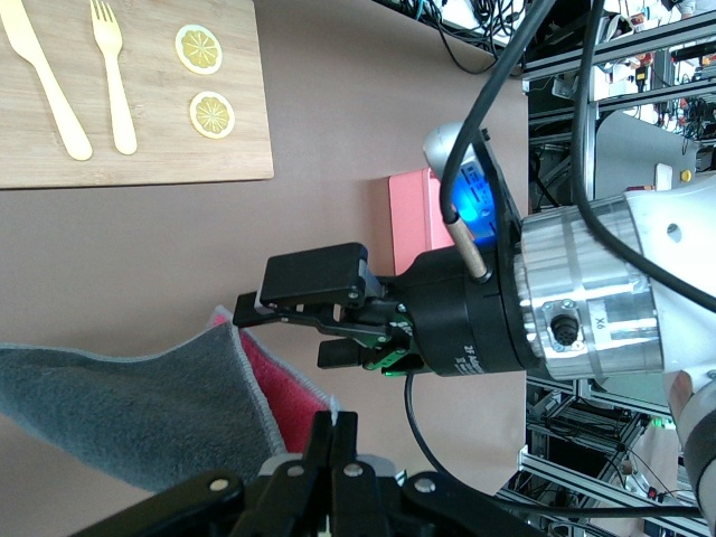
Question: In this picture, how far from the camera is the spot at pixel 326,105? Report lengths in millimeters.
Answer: Roughly 712 millimeters.

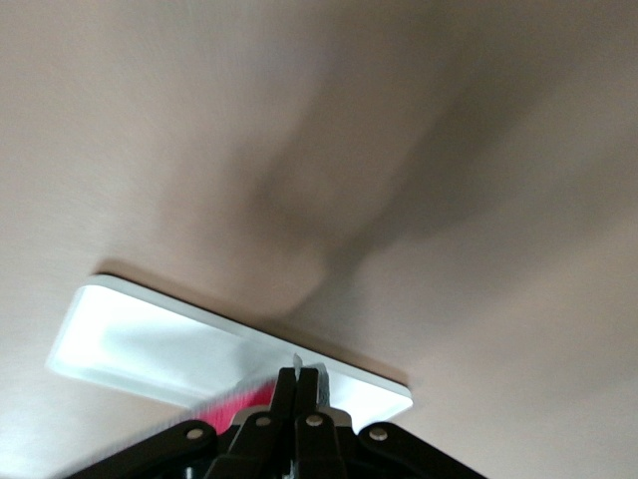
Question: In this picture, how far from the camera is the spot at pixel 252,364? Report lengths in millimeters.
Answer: Roughly 260 millimeters.

